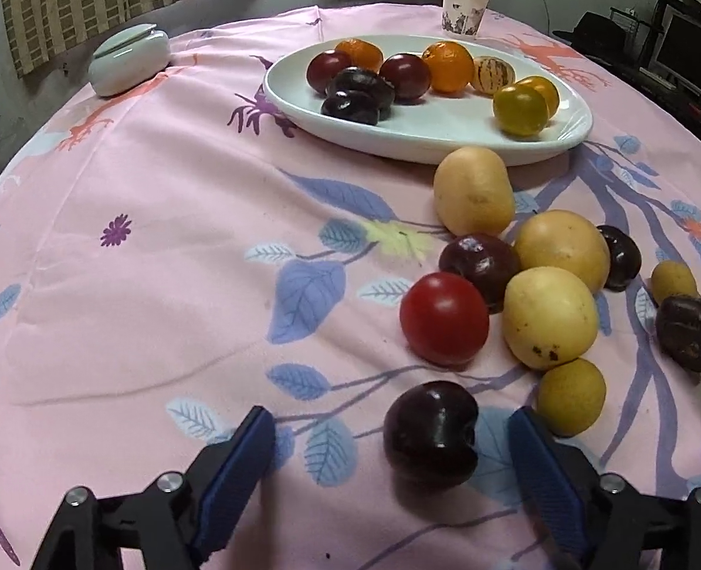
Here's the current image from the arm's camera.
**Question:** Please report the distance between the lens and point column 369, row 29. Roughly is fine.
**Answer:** 45 cm

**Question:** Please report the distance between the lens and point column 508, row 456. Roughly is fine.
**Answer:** 10 cm

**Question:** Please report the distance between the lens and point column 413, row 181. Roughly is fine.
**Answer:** 19 cm

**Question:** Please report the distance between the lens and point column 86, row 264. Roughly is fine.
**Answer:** 17 cm

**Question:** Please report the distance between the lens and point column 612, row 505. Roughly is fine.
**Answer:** 5 cm

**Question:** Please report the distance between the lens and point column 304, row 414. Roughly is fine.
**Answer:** 12 cm

